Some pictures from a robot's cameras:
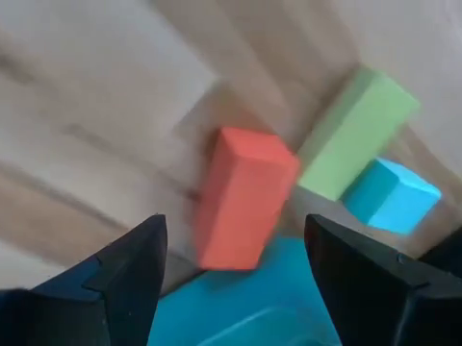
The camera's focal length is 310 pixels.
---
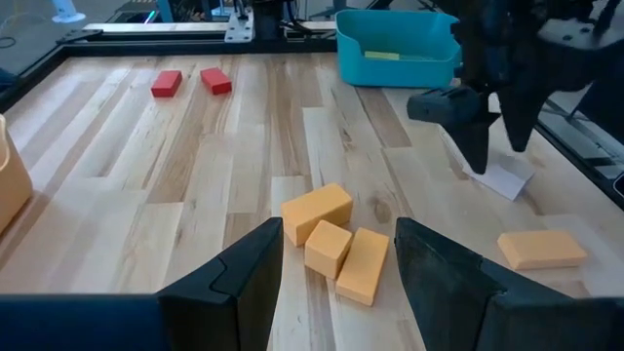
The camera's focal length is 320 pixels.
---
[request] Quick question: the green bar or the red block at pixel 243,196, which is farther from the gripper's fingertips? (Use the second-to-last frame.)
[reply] The green bar.
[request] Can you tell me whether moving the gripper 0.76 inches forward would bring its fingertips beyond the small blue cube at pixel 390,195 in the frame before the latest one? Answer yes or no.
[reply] No.
